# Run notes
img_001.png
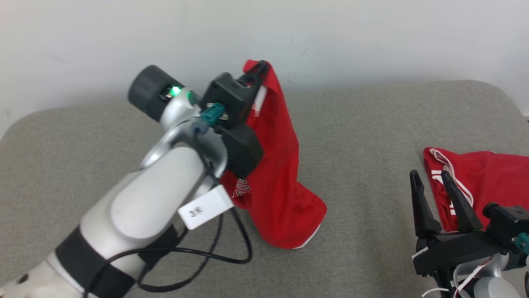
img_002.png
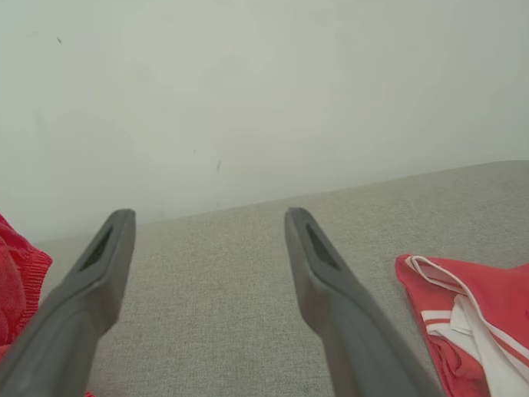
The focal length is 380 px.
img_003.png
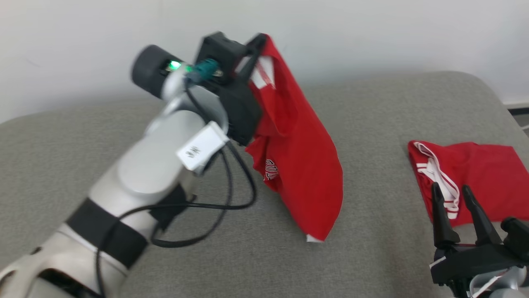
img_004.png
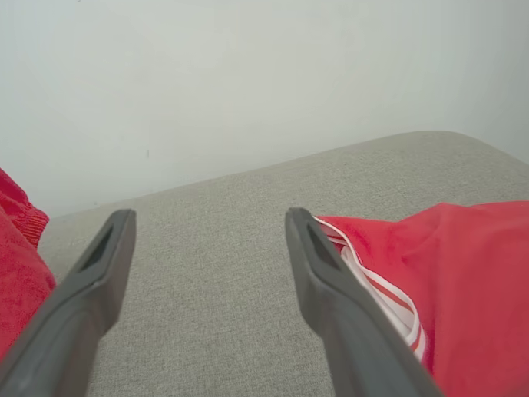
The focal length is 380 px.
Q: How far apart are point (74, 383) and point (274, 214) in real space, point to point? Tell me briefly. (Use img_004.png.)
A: 12.1 inches
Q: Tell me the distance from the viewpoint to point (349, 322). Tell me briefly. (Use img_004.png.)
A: Point (349, 322) sits about 3.2 inches away.
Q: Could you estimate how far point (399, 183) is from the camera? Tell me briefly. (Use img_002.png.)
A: About 18.1 inches.
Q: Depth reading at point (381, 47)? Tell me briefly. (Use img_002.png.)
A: Around 20.5 inches.
